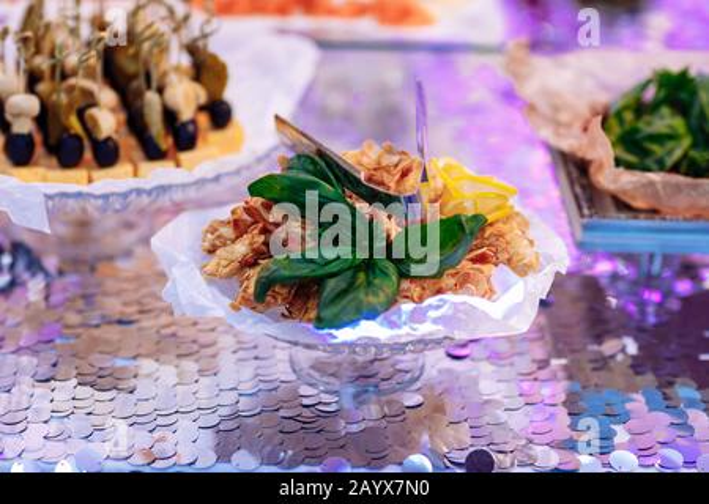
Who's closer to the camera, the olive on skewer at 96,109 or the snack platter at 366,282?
The closer one is the snack platter.

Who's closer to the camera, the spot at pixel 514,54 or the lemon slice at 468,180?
The closer one is the lemon slice at 468,180.

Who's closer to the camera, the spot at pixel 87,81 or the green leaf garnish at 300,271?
The closer one is the green leaf garnish at 300,271.

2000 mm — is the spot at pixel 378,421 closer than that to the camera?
Yes.

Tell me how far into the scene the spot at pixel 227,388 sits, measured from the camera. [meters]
Roughly 1.075 m.

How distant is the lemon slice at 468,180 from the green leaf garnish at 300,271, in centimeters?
My estimate is 16.4 cm.

